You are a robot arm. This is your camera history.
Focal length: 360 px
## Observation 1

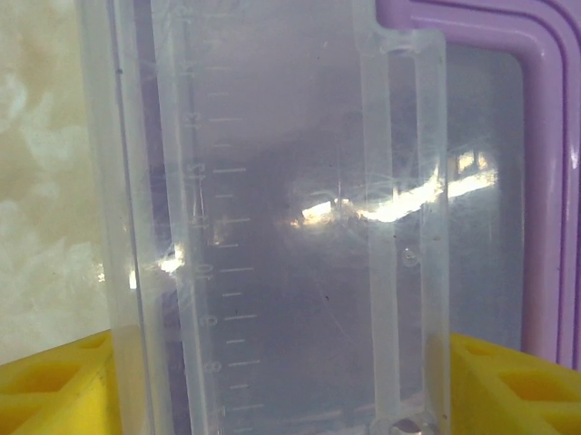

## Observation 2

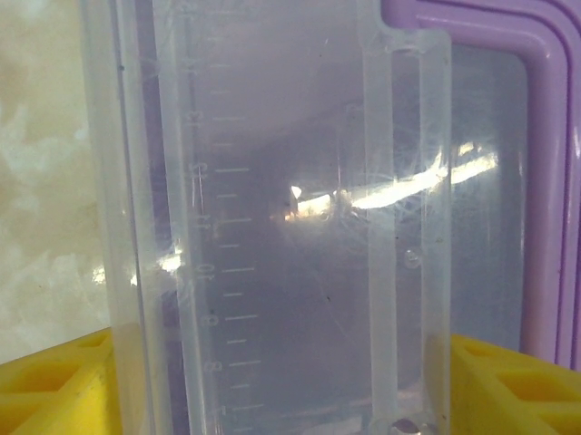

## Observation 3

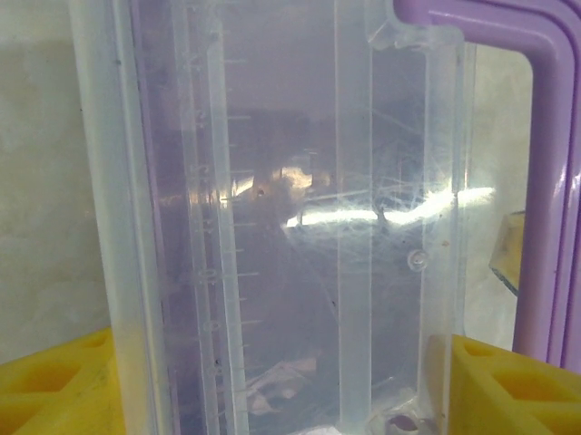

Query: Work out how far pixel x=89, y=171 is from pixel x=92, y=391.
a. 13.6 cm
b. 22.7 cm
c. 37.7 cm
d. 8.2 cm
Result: a. 13.6 cm
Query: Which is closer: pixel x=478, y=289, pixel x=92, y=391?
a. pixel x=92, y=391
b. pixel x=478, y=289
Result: a. pixel x=92, y=391
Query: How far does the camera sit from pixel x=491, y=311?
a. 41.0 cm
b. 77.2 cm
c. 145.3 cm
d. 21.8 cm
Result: a. 41.0 cm
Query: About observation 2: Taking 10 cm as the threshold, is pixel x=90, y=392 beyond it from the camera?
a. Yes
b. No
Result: b. No
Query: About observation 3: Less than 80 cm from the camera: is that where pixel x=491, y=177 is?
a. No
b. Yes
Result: b. Yes
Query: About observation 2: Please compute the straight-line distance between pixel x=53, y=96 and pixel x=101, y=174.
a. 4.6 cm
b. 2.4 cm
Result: a. 4.6 cm
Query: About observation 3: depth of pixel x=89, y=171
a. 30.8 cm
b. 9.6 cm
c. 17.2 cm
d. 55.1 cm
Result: c. 17.2 cm
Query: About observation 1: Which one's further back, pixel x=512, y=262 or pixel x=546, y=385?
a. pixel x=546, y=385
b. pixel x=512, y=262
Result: b. pixel x=512, y=262
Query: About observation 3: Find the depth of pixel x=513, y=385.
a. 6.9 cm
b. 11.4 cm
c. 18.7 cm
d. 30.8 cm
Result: a. 6.9 cm
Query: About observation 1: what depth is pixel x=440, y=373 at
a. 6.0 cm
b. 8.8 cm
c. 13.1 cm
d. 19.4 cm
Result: b. 8.8 cm
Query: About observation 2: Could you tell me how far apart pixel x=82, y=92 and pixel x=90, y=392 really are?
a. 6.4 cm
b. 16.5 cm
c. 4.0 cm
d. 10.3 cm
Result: b. 16.5 cm
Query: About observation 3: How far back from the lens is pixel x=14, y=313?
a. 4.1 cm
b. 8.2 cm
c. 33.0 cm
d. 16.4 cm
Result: d. 16.4 cm
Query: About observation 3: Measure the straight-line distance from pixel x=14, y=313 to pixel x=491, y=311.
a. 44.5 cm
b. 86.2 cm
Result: a. 44.5 cm
